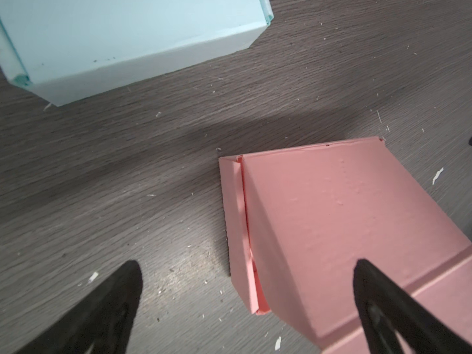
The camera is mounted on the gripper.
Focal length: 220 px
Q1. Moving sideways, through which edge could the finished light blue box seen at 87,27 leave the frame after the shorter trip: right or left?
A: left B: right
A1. A

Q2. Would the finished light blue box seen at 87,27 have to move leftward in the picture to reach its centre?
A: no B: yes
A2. A

